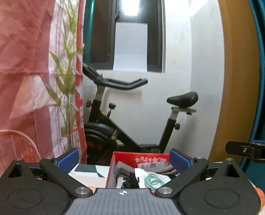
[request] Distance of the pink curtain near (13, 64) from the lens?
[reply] around 267 mm
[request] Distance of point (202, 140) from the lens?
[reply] around 962 mm
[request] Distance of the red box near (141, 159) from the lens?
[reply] around 550 mm
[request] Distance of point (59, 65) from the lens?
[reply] around 543 mm
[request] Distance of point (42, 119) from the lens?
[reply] around 445 mm
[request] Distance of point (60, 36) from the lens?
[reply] around 511 mm
